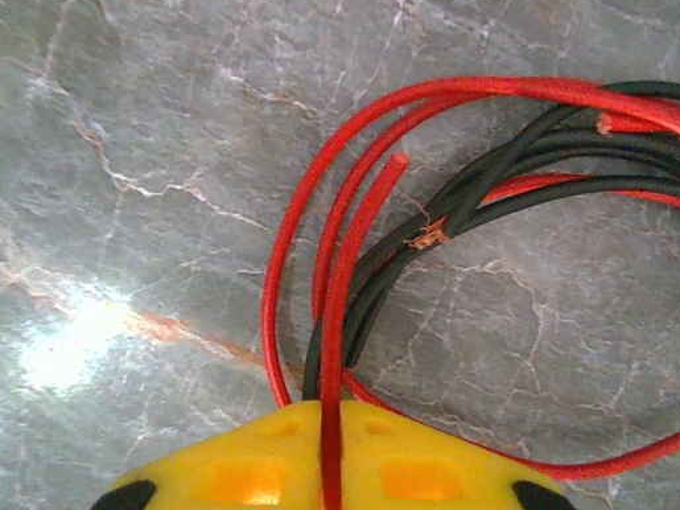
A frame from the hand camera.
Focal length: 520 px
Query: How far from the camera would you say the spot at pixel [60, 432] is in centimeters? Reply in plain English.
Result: About 11.8 centimeters.
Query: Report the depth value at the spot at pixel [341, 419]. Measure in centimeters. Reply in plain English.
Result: The spot at pixel [341, 419] sits about 8.4 centimeters away.
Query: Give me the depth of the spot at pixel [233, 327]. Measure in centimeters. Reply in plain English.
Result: Close to 11.5 centimeters.
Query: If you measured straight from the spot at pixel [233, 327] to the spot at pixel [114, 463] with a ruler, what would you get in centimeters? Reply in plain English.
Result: Just about 4.3 centimeters.
